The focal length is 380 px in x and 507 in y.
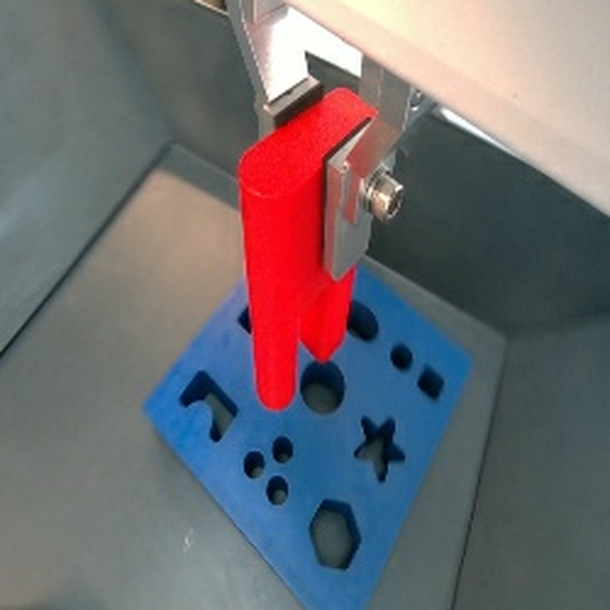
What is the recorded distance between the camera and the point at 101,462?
37.5 cm

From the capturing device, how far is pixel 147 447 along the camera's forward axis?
1.254ft

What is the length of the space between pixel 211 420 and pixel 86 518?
0.465 feet

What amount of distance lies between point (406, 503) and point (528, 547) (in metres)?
0.105

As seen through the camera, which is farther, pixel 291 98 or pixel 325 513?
pixel 325 513

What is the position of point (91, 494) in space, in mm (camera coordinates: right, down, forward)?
(-206, 137, 363)

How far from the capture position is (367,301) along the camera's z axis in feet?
1.312

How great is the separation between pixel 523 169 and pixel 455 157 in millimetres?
62

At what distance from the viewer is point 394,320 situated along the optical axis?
0.393 metres

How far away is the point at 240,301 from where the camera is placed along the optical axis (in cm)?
39.3

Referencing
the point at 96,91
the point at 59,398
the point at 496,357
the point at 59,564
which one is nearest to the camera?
the point at 59,564

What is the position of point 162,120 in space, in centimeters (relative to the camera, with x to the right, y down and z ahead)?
(-20.1, -19.5, 53.1)

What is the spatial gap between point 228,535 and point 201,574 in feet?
0.109

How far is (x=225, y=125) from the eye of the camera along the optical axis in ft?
1.603

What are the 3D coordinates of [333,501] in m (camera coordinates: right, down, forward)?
(0.024, 0.128, 0.329)

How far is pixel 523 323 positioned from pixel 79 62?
582 mm

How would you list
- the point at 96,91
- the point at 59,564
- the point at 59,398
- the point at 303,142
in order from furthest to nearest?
the point at 96,91
the point at 59,398
the point at 59,564
the point at 303,142

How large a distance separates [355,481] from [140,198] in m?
0.383

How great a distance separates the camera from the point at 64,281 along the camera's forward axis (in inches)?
17.67

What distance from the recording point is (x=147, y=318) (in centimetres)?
43.6

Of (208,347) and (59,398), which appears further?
(59,398)

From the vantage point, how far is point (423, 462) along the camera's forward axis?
34.0cm

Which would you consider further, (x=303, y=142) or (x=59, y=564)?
(x=59, y=564)
